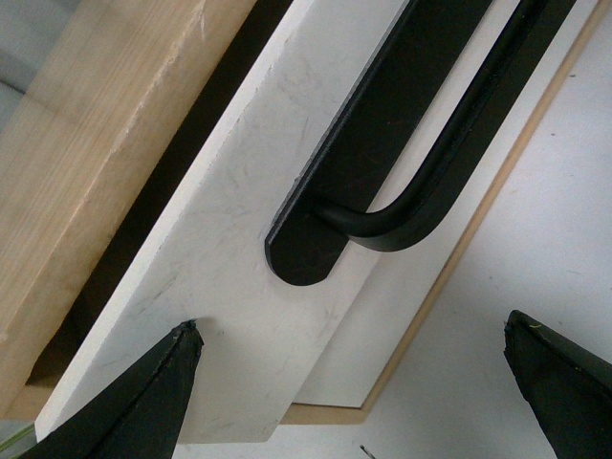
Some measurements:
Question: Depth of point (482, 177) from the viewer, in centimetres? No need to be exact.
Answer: 23 cm

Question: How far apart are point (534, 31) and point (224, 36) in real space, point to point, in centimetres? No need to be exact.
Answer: 8 cm

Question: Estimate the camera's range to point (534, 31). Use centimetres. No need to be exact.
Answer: 9 cm

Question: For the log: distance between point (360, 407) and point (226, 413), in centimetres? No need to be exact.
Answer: 14 cm

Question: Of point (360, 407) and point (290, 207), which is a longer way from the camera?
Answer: point (360, 407)

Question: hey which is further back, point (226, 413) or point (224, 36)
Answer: point (226, 413)

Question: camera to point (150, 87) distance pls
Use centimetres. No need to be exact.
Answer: 10 cm

